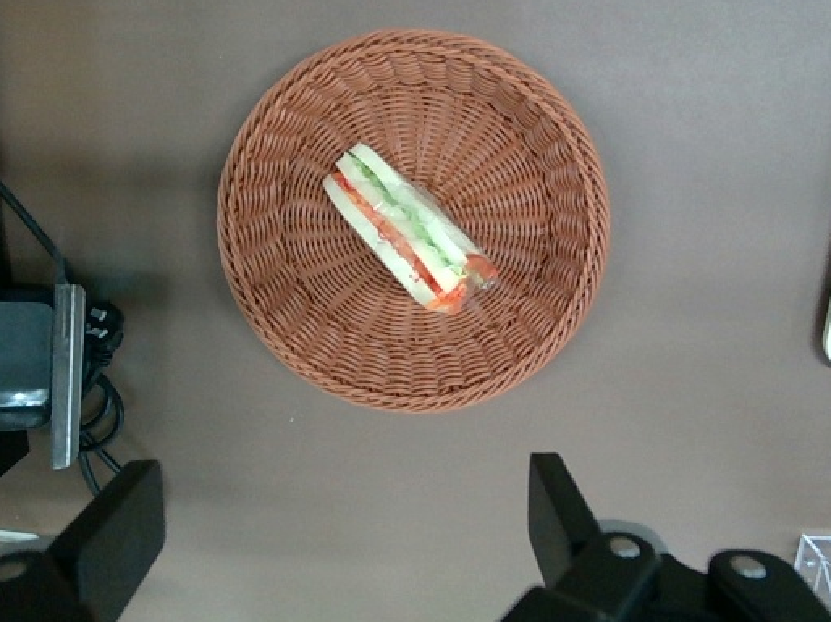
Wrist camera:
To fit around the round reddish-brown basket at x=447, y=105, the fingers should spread twenty-nine centimetres.
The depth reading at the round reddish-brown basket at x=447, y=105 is forty-nine centimetres.
